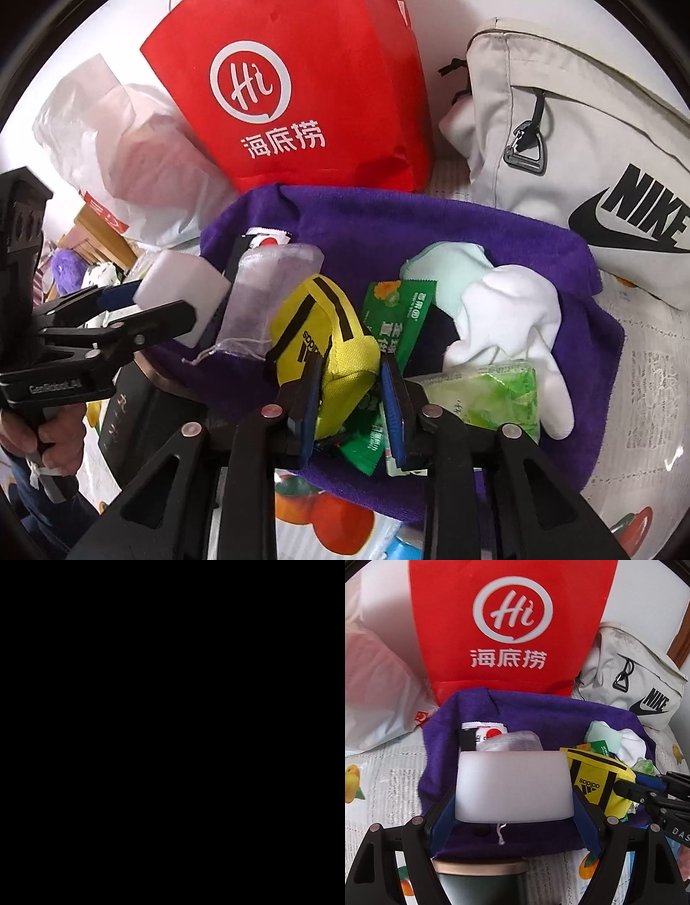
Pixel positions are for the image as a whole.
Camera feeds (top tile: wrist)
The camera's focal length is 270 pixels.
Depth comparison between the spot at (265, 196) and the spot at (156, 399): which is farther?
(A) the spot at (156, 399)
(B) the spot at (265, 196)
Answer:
(B) the spot at (265, 196)
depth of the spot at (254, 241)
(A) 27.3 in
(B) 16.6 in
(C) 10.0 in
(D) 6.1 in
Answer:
(C) 10.0 in
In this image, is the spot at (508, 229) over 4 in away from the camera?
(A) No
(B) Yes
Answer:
(B) Yes
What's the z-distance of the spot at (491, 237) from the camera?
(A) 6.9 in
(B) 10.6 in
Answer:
(A) 6.9 in
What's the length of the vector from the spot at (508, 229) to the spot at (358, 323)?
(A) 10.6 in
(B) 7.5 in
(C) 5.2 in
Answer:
(C) 5.2 in
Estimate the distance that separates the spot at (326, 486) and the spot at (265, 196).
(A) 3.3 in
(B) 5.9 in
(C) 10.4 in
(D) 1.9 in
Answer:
(C) 10.4 in
